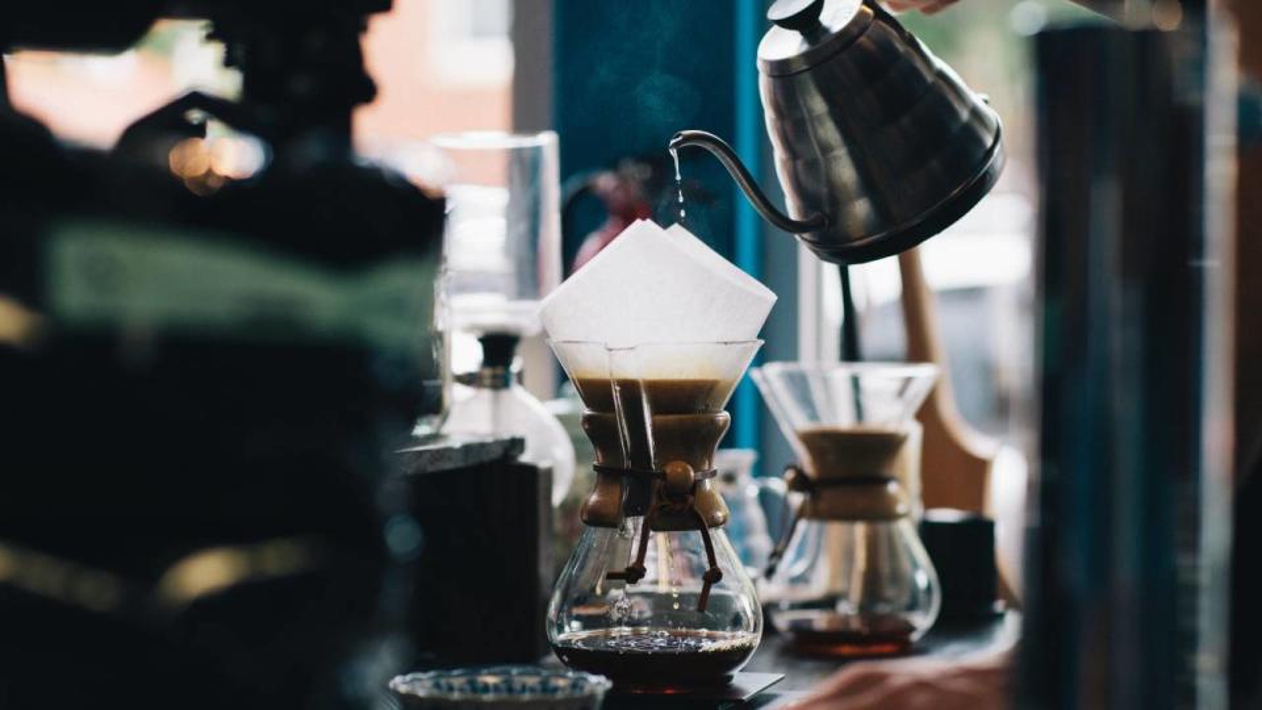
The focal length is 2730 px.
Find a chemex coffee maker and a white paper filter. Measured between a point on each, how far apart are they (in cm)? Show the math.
Chemex coffee maker: at (655, 462), depth ≈ 167.1 cm
White paper filter: at (657, 293), depth ≈ 167.2 cm
Difference in the image plane ≈ 10.3 cm
Depth difference = 167.2 − 167.1 = 0.1 cm
Distance = √(difference in the image plane² + depth difference²) = √(10.3² + 0.1²) = 10.3 cm
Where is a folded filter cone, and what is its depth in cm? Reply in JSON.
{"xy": [655, 363], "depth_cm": 165.7}
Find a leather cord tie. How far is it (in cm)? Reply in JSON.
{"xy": [664, 501], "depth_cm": 166.3}
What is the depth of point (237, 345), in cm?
113.9
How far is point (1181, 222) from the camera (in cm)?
113.0
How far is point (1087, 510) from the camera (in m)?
1.116
